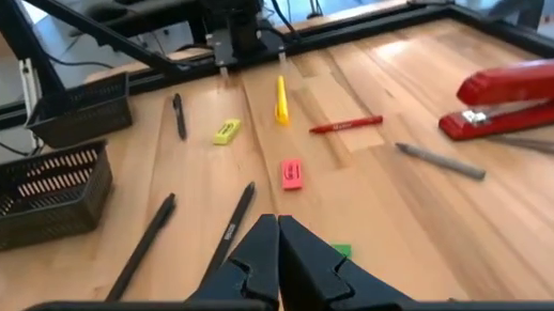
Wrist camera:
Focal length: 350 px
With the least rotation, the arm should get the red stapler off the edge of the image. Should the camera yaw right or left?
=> left
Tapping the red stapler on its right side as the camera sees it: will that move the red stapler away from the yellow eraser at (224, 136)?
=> no
